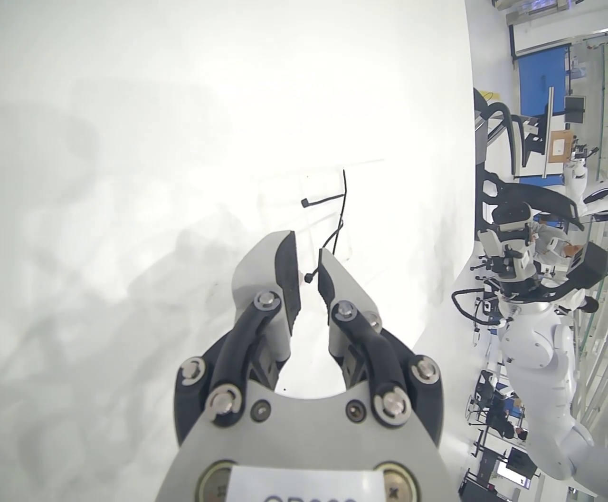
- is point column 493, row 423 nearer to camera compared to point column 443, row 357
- No
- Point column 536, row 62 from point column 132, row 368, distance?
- About 6.48 m
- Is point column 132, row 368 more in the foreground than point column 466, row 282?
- Yes
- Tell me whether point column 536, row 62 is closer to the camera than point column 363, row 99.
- No
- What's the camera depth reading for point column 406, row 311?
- About 0.34 m
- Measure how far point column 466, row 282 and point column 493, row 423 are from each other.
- About 4.00 m
